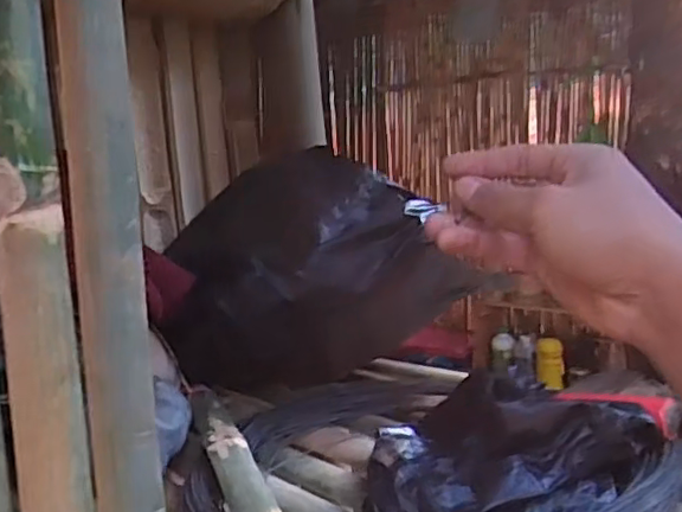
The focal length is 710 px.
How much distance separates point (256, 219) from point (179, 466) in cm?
24.2

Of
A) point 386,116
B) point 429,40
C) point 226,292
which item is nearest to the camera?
point 226,292

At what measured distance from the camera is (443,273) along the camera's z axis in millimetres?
682

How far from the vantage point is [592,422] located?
0.422 m

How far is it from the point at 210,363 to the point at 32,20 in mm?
490

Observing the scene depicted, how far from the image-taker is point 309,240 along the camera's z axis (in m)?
0.629

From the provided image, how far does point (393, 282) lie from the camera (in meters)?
0.672

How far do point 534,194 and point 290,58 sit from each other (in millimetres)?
626

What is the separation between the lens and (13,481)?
0.268 metres

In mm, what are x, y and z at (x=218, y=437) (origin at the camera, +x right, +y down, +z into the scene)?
(-90, 134, 526)

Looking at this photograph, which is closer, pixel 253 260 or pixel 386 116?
pixel 253 260

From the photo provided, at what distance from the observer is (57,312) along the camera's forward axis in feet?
0.889

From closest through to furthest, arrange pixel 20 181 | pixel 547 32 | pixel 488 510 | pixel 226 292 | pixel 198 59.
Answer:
1. pixel 20 181
2. pixel 488 510
3. pixel 226 292
4. pixel 198 59
5. pixel 547 32

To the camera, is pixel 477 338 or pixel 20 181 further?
pixel 477 338

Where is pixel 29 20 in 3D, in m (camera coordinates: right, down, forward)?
(-0.117, -0.088, 0.269)

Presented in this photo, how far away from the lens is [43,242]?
0.268 meters

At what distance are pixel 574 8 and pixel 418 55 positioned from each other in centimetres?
66.0

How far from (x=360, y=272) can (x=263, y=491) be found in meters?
0.239

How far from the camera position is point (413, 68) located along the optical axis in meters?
2.713

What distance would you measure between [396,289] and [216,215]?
0.657 ft

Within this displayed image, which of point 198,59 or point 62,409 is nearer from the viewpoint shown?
point 62,409

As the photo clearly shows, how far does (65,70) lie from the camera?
27.7 cm

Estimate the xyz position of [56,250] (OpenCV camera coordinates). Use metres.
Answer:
(-0.108, -0.002, 0.271)
